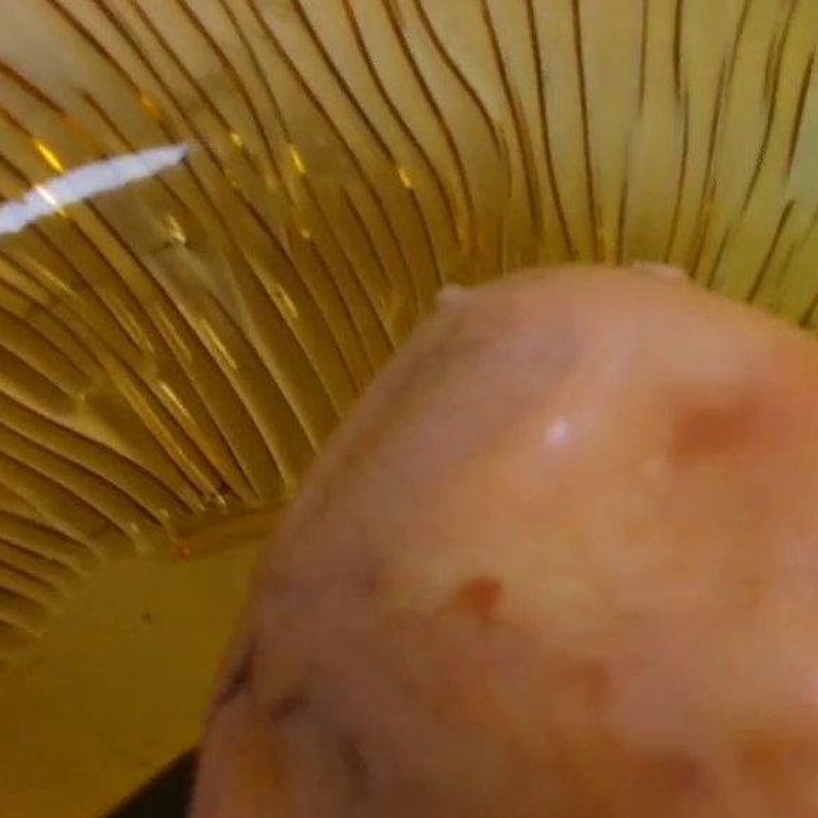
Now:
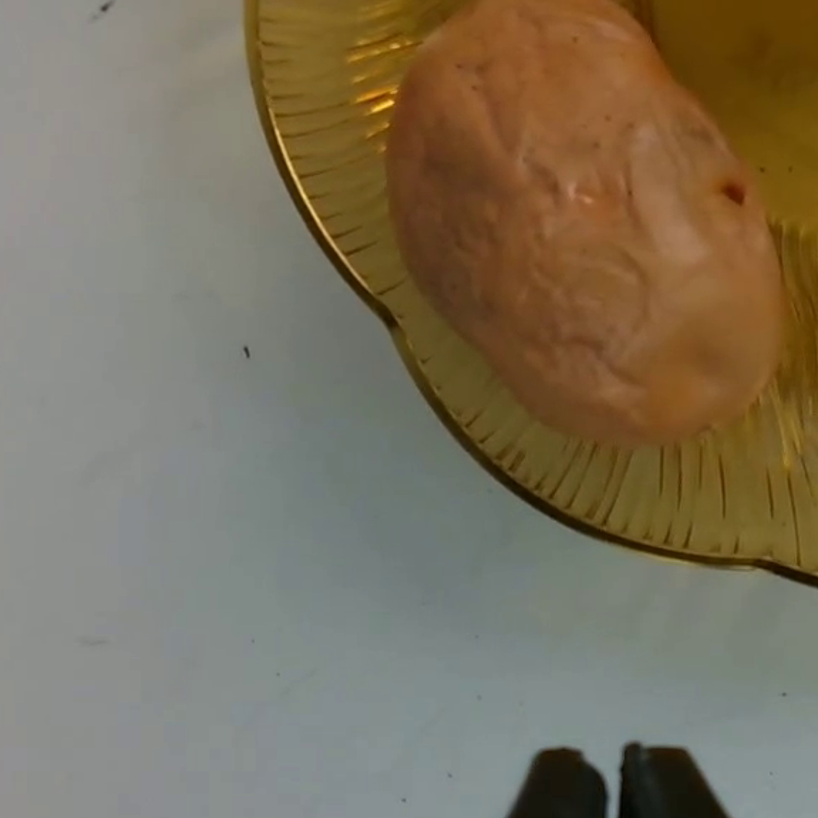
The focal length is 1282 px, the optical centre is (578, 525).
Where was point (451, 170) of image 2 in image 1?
out of view
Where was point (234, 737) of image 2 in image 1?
out of view
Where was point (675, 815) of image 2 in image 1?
on the gripper
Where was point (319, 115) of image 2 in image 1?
out of view
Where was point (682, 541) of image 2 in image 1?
out of view
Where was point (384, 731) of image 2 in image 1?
out of view
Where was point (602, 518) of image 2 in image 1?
out of view
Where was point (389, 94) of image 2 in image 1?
out of view
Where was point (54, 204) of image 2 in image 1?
out of view
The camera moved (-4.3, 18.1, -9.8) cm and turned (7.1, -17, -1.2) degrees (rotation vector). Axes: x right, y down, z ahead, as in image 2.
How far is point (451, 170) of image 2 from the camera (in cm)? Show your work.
Match in image 1: out of view, so can't triangulate
Depth by eye ≈ 22.8 cm
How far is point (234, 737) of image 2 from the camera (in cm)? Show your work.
Match in image 1: out of view, so can't triangulate
Depth by eye ≈ 33.1 cm
